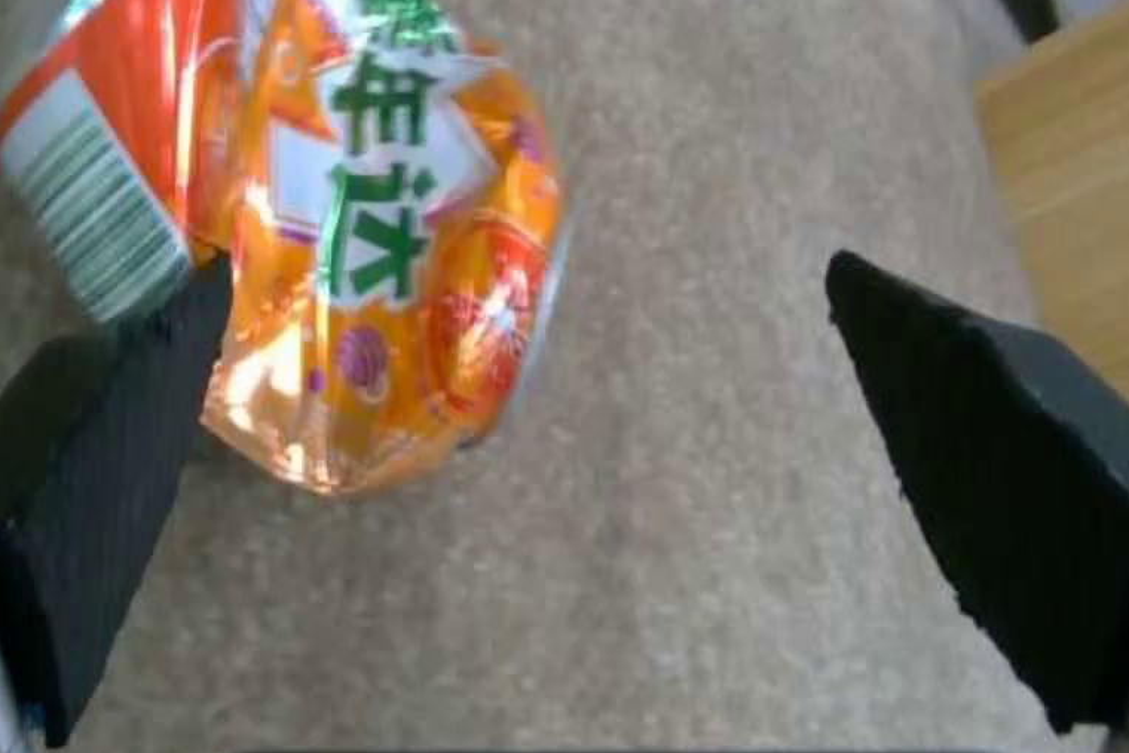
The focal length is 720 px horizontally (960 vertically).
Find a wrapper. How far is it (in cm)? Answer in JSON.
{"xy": [233, 79], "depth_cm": 12.2}
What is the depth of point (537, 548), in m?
0.187
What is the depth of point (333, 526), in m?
0.154
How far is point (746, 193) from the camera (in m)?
0.311
